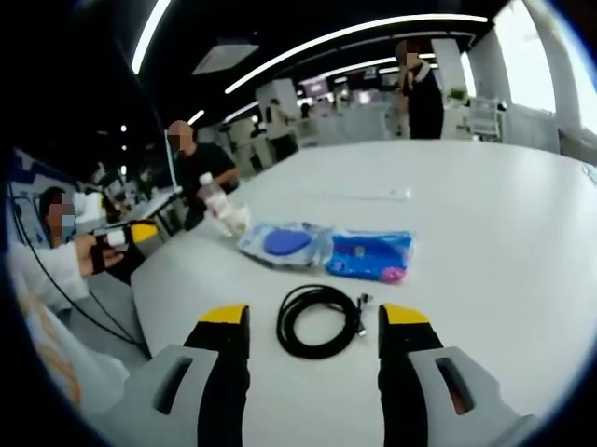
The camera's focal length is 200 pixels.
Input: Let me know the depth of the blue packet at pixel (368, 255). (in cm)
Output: 30.4 centimetres
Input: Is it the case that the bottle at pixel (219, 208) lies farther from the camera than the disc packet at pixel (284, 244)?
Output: Yes
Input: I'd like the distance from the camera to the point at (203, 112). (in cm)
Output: 404.1 centimetres
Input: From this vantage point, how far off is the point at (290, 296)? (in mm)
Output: 290 millimetres
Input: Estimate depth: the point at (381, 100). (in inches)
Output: 110.2 inches
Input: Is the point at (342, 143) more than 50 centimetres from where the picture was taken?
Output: Yes
